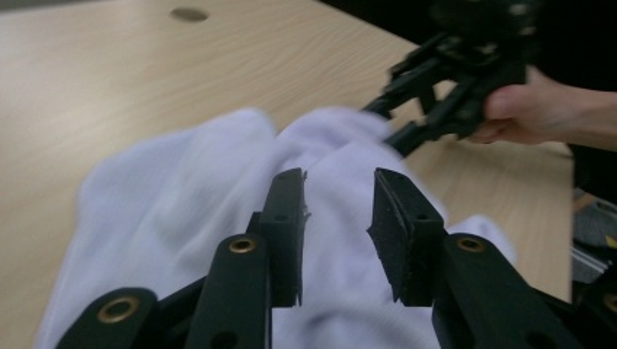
<question>Tell which is farther away: the spot at column 430, row 85 or the spot at column 144, row 240. Answer in a sentence.</question>
<answer>Of the spot at column 430, row 85 and the spot at column 144, row 240, the camera is farther from the spot at column 430, row 85.</answer>
<question>The spot at column 349, row 67 is how far from the spot at column 507, row 214? Answer in a sentence.</question>
<answer>A straight line from the spot at column 507, row 214 to the spot at column 349, row 67 would be 251 mm long.</answer>
<question>how far away is the spot at column 349, row 67 from the camera in this shot
Answer in a sentence.</question>
<answer>The distance from the camera to the spot at column 349, row 67 is 410 mm.</answer>
<question>Please report the distance between the lens and the spot at column 447, row 294. Answer in a sentence.</question>
<answer>Judging by eye, the spot at column 447, row 294 is 68 mm from the camera.</answer>
<question>What distance separates the spot at column 32, row 250 from the camera? Answer in a sentence.</question>
<answer>The spot at column 32, row 250 sits 177 mm from the camera.</answer>
<question>Tell me the distance between the spot at column 447, row 294 and the spot at column 430, row 85. Answer in a sentence.</question>
<answer>The spot at column 447, row 294 and the spot at column 430, row 85 sit about 237 mm from each other.</answer>
<question>What's the 3D distance the spot at column 464, row 23 to the spot at column 32, row 250? Answer in a sentence.</question>
<answer>The actual distance between the spot at column 464, row 23 and the spot at column 32, row 250 is close to 308 mm.</answer>
